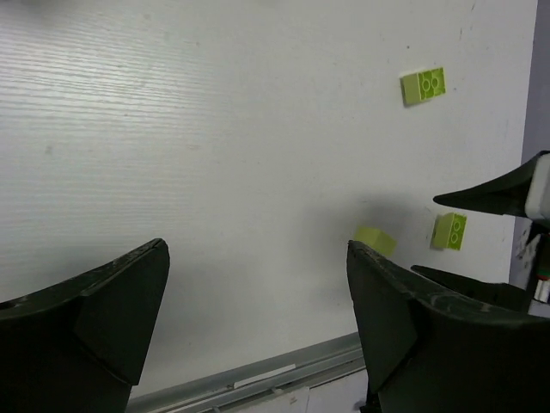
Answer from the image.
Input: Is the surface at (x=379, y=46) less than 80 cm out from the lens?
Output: yes
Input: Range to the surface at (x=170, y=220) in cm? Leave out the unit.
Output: 27.7
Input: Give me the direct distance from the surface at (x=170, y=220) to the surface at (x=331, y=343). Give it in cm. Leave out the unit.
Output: 23.3
